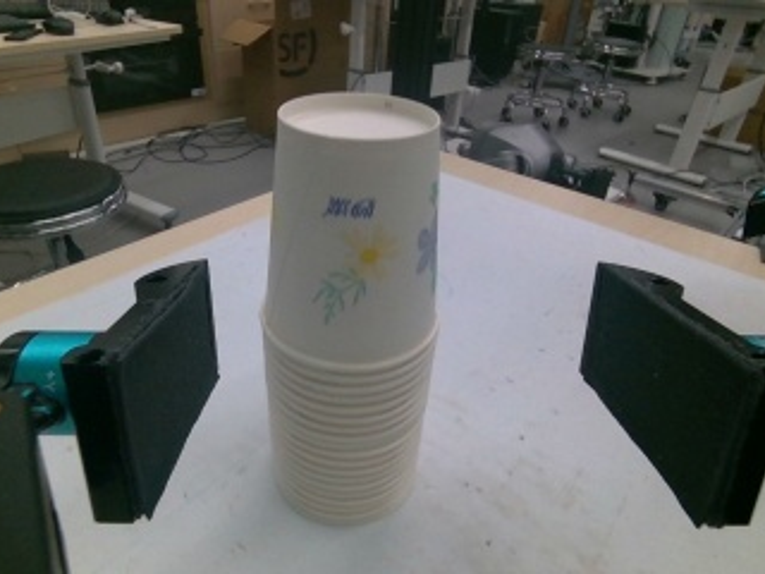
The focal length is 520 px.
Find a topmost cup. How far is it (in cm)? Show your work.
Position in the image: (347, 309)
Edge pixels: (347, 362), (357, 95)
Size in the image = sqrt((357 - 347)^2 + (362 - 95)^2) = 267 px
Real size: about 9.4 cm
Depth = focal length * real size / size in the image = 520 * 9.4 / 267 = 18.3 cm
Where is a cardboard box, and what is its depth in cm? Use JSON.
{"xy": [295, 46], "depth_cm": 241.6}
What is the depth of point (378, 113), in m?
0.18
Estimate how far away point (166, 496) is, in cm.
24.9
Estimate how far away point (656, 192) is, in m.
2.17
